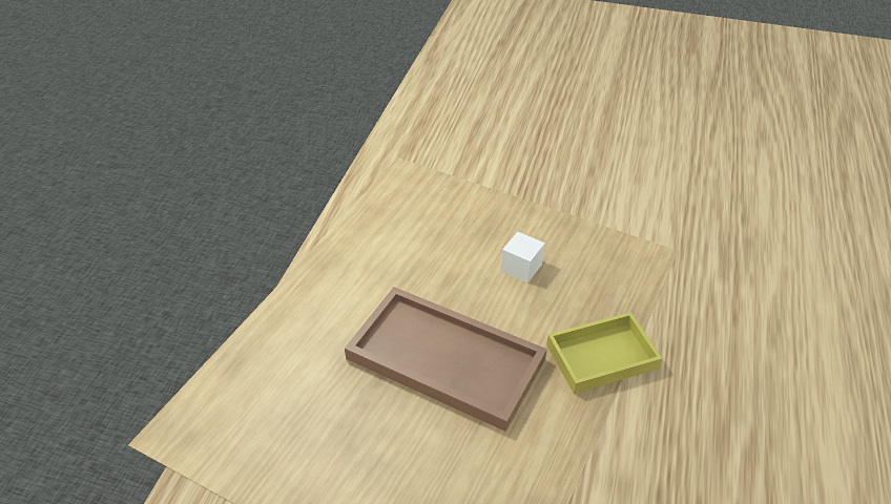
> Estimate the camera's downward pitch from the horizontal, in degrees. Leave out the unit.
44
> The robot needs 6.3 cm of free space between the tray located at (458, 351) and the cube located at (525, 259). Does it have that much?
yes
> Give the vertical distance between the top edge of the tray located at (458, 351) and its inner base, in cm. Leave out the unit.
1.0
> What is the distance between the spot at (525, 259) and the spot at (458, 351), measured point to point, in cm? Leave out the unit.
13.2
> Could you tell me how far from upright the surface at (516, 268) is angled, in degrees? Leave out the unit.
0
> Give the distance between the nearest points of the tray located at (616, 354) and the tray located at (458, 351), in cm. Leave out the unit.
0.9
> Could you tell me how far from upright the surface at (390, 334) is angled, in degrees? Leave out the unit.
90
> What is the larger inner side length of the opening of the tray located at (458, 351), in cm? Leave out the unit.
16.5
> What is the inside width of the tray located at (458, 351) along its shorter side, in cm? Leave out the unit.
8.1
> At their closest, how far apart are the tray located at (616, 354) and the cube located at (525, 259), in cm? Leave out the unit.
8.8
